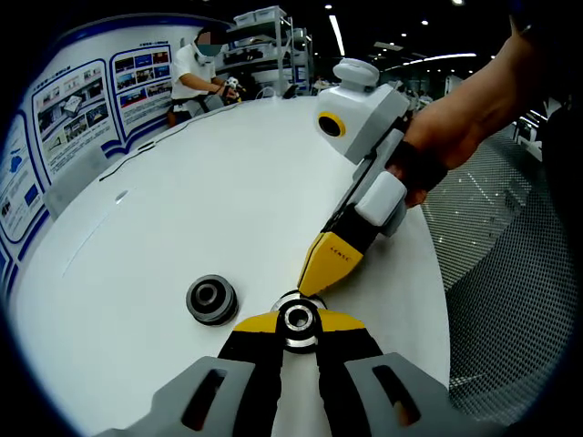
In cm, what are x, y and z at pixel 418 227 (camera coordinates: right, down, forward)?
(15.1, 0.4, 20.1)

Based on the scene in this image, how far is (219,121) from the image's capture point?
0.758 meters

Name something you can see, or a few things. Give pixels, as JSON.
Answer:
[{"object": "rubber ring", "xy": [298, 299]}]

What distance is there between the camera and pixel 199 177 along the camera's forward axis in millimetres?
326

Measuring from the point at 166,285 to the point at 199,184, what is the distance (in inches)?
7.95

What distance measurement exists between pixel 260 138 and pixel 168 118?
2.331 m

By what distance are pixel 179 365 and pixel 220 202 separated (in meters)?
0.213

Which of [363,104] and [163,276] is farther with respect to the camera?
[163,276]

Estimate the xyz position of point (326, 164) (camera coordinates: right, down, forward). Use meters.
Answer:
(0.056, -0.105, 0.327)

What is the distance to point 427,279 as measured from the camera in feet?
0.490

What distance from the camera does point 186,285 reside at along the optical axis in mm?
161

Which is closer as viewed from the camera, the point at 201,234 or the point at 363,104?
the point at 363,104

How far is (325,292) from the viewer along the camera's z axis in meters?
0.153

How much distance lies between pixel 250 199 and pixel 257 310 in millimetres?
157

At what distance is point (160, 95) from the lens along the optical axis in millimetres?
1598

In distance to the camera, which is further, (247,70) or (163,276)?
(247,70)

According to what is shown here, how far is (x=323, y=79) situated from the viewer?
14.122 ft

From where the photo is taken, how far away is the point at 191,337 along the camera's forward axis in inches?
4.83
